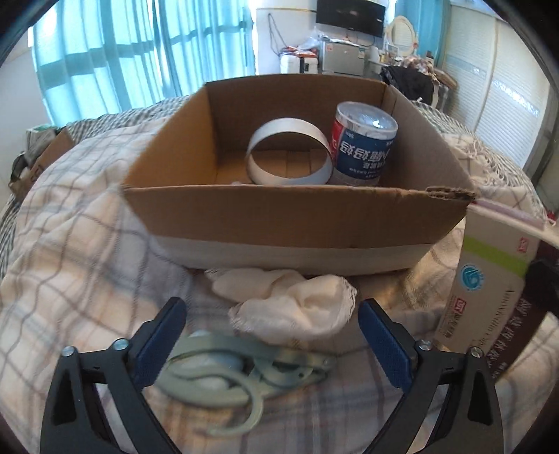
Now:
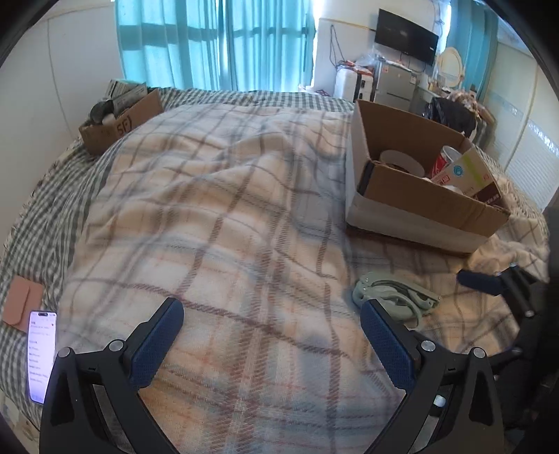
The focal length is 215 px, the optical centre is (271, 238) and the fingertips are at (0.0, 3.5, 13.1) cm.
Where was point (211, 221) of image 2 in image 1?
[35, 290]
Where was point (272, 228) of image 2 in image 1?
[86, 286]
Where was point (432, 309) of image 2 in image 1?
[313, 379]
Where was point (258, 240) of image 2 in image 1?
[59, 305]
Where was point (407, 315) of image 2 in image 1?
[238, 400]
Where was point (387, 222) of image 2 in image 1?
[207, 258]
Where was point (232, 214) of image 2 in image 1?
[55, 277]
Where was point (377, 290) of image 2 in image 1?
[184, 367]
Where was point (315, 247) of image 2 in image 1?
[127, 303]
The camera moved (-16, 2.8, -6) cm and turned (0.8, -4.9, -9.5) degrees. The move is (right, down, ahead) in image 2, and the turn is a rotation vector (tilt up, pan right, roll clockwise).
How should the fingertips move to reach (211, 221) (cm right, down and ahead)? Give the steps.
Same point in image 1: (35, 290)
Lens distortion: too large to triangulate
Depth by eye ≈ 17.4 cm
Right of the camera = (x - centre x) · depth / focal length = (211 - 271) · 17.4 / 215 = -4.9 cm
Down from the camera = (y - centre y) · depth / focal length = (221 - 238) · 17.4 / 215 = -1.4 cm
From the fingertips = (right, down, depth) - fingertips = (-4.9, -1.4, 17.4) - (0.0, 3.5, 13.1) = (-4.9, -4.9, 4.3) cm
Is that point where the fingertips would close? no
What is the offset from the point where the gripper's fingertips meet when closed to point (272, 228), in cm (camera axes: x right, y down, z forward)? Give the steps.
Same point in image 1: (86, 286)
Lens distortion: too large to triangulate
Depth by eye ≈ 20.7 cm
Right of the camera = (x - centre x) · depth / focal length = (272 - 271) · 20.7 / 215 = 0.1 cm
Down from the camera = (y - centre y) · depth / focal length = (228 - 238) · 20.7 / 215 = -1.0 cm
From the fingertips = (right, down, depth) - fingertips = (0.1, -1.0, 20.7) - (0.0, 3.5, 13.1) = (0.1, -4.5, 7.6) cm
Is that point where the fingertips would close? no
